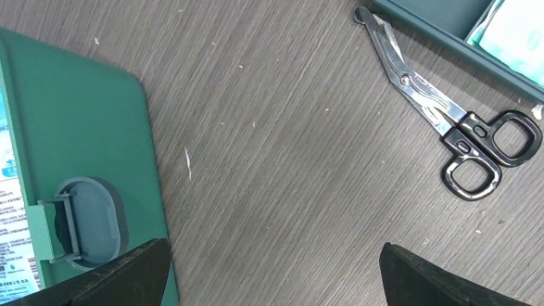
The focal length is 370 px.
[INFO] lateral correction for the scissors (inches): right 4.8
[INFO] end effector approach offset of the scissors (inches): 3.9
